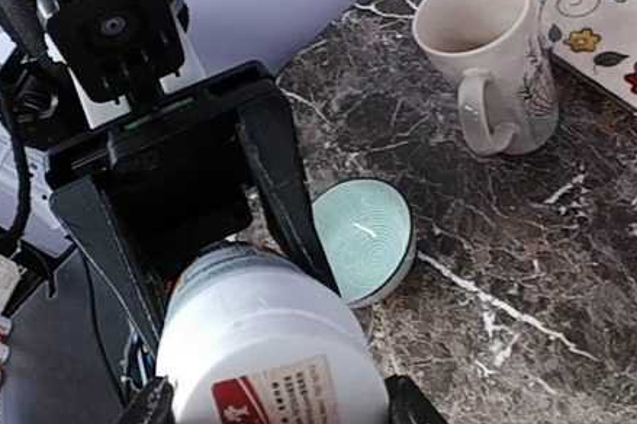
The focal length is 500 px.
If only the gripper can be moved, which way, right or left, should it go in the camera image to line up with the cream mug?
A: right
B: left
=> A
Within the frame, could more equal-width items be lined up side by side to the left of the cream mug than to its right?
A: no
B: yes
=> B
